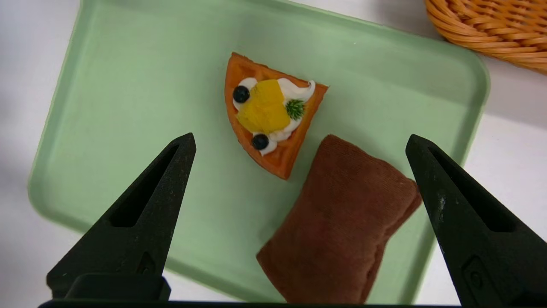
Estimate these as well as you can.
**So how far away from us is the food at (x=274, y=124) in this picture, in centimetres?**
20.5 cm.

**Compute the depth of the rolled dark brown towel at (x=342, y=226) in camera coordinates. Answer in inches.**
7.3 in.

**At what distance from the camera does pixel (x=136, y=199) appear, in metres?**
0.083 m.

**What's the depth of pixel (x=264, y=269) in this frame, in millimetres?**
217 mm.

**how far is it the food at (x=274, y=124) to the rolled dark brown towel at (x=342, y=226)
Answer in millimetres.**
86 mm.

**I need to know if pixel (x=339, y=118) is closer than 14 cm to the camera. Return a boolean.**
False

